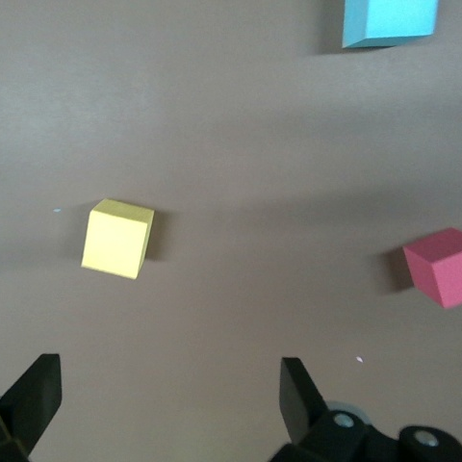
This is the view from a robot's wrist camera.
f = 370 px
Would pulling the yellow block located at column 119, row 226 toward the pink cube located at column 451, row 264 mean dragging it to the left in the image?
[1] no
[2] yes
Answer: [1] no
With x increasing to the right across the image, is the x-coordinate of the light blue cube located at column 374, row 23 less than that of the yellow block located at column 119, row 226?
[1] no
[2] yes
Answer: [1] no
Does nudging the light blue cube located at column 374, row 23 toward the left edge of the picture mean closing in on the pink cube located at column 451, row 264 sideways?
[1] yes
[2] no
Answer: [2] no
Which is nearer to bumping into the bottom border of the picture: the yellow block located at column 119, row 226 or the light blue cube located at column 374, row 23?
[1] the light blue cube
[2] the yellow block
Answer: [2] the yellow block
